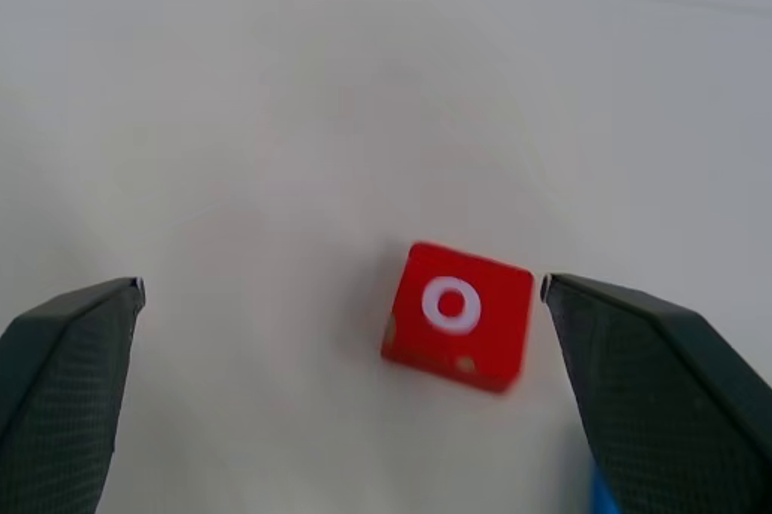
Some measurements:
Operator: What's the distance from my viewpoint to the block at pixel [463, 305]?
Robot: 5.9 inches
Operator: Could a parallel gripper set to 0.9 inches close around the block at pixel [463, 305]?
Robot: no
